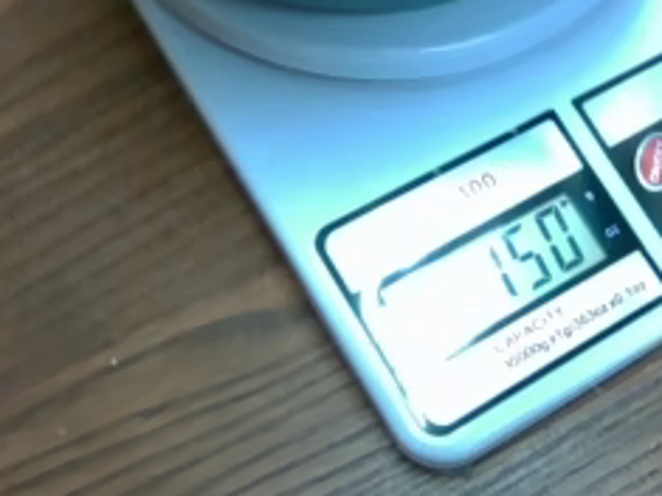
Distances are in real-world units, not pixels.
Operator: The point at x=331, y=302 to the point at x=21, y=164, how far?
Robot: about 97 millimeters
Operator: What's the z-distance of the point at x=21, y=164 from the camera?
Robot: about 263 millimeters
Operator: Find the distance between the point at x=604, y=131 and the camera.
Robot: about 223 millimeters
